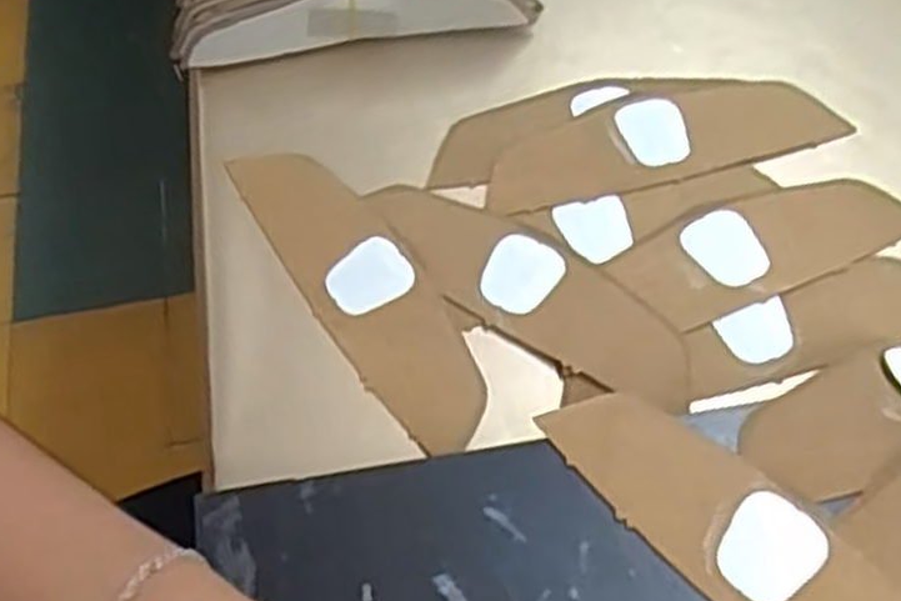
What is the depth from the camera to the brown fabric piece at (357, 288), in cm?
47.7
